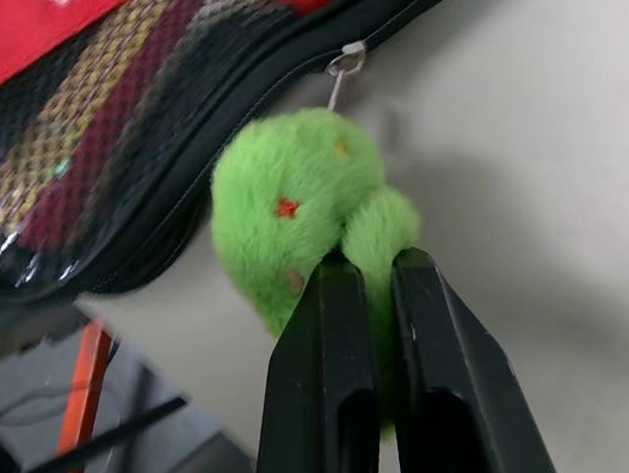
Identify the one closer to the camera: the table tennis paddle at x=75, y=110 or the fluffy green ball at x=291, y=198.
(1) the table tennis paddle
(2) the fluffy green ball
2
